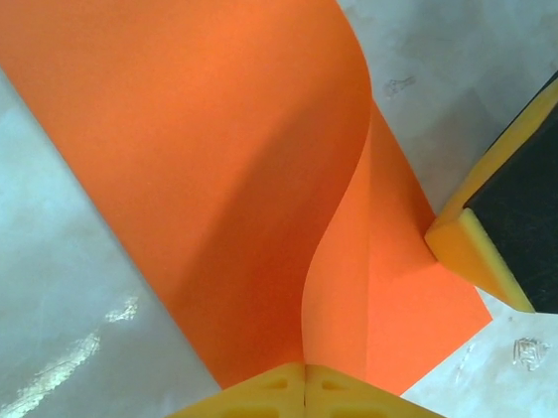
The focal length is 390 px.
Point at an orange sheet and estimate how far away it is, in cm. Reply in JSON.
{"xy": [216, 124], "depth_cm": 12.2}
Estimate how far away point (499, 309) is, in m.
0.152
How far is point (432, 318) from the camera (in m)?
0.143
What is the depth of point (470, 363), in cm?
14.8
